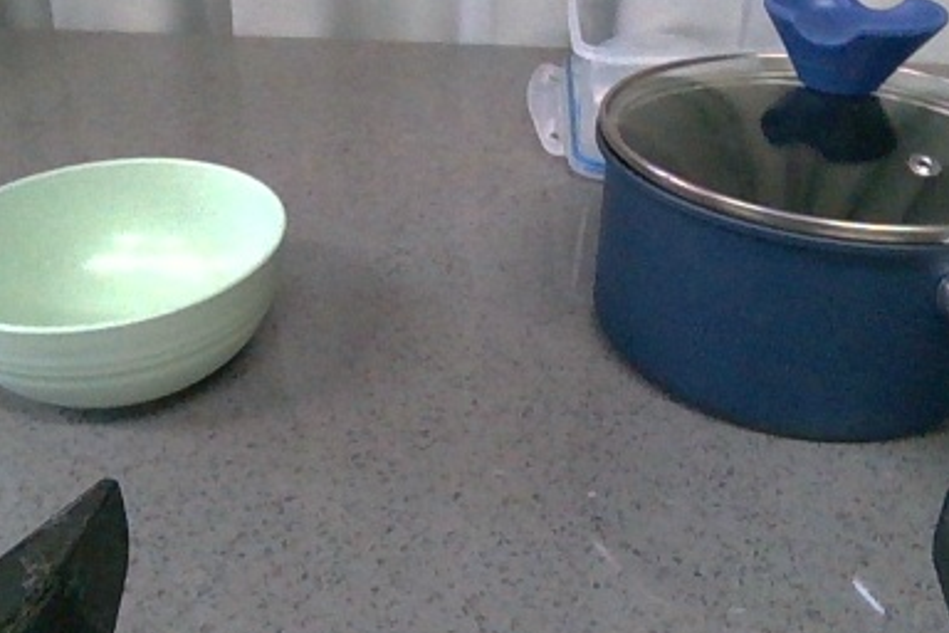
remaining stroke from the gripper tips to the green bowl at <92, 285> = 11.4 inches
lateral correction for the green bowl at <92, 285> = left
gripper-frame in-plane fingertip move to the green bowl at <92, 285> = left by 6.1 inches; down by 5.6 inches
